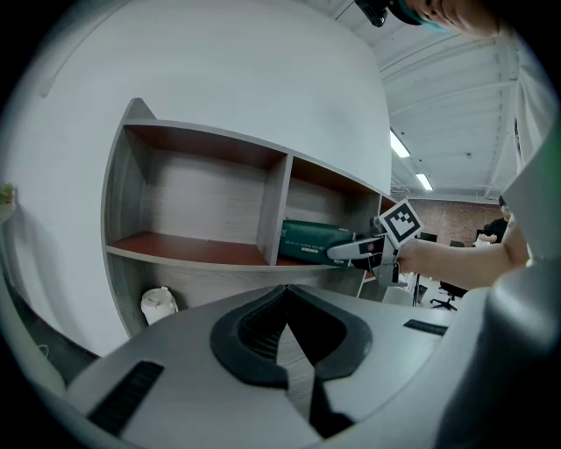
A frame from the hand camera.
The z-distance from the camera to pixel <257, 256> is 0.267 meters.
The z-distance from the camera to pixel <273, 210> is 0.252 meters.
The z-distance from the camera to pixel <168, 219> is 0.260 meters.
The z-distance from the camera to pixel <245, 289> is 0.352 meters.
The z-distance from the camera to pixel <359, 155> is 0.456 meters.
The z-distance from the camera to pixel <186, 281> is 0.287 meters.
